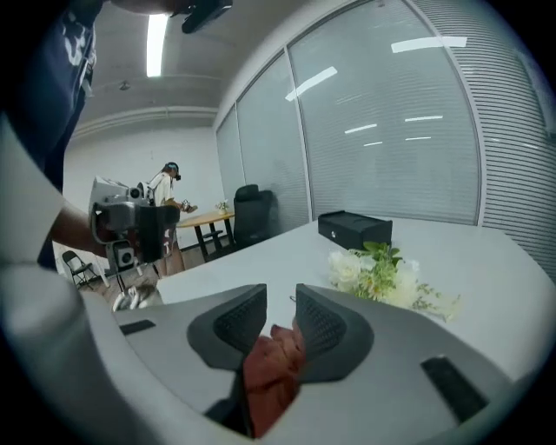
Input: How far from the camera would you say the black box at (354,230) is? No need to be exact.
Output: I'd say 33 cm.
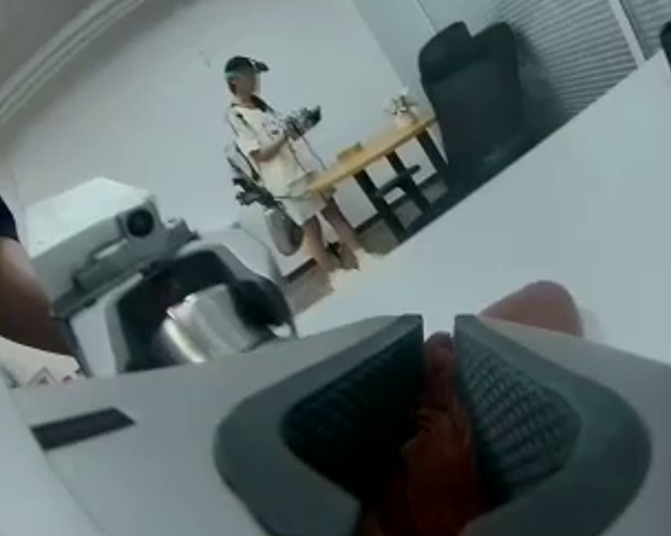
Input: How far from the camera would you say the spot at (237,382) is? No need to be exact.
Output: I'd say 8 cm.
